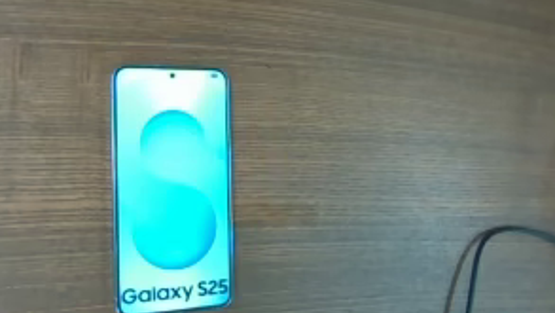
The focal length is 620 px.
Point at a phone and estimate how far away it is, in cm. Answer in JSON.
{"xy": [171, 156], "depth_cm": 36.8}
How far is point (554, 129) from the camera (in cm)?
50.9
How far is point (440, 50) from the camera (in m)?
0.46
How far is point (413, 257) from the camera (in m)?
0.45
